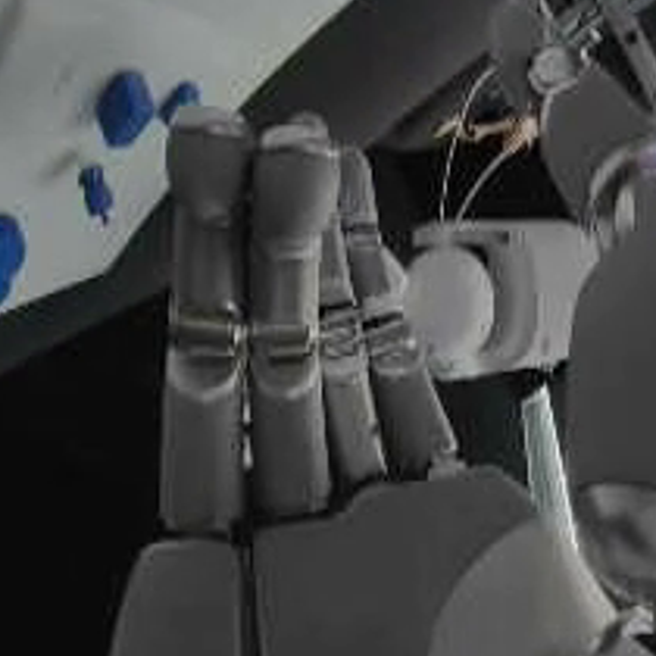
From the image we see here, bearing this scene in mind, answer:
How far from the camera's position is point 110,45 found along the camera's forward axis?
0.142 m

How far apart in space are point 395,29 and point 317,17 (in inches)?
4.67

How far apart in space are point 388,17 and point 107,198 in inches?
8.74

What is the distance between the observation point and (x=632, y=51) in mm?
848

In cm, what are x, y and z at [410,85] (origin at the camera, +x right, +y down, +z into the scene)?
(9.8, -25.0, 49.6)

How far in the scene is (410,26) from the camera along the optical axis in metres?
0.320

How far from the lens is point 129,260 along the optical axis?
39.3 cm

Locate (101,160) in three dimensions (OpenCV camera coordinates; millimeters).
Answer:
(-125, -64, 209)

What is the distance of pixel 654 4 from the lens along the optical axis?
0.850 metres

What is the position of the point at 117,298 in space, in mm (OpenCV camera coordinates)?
(-245, -19, 473)

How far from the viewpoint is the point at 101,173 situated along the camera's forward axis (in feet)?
0.635

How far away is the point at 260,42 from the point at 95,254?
19.1 cm

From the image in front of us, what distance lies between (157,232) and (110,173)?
0.158 m

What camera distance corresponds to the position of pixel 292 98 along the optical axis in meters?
0.313

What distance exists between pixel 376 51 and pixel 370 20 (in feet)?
0.221

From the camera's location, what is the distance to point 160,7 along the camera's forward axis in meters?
0.141

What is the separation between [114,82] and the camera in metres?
0.158
